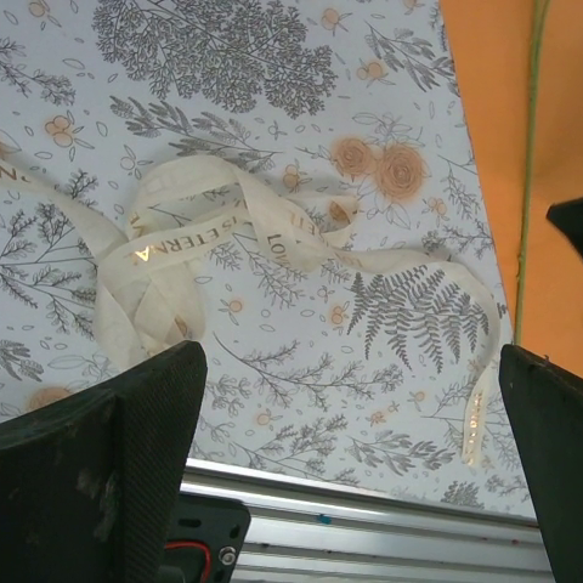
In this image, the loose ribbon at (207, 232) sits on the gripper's left.
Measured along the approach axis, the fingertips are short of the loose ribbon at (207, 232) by 0.145m.
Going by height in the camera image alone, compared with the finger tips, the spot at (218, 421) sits lower.
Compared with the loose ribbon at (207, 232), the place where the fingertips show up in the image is lower.
